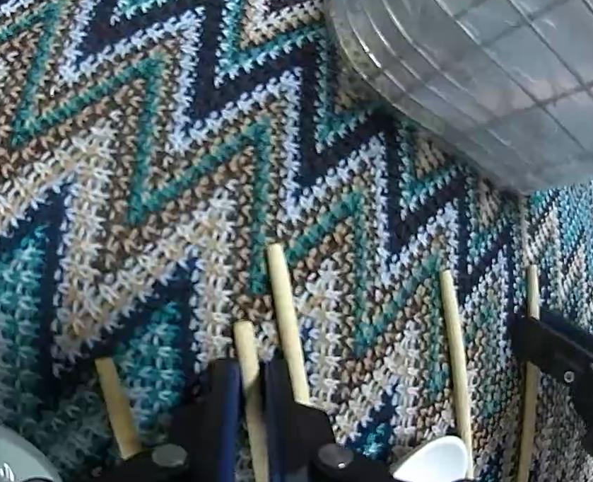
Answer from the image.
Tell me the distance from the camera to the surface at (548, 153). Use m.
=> 0.154
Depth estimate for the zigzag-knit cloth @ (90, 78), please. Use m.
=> 0.111
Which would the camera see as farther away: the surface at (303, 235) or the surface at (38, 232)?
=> surface at (303, 235)
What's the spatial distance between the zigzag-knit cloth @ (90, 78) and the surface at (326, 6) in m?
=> 0.098
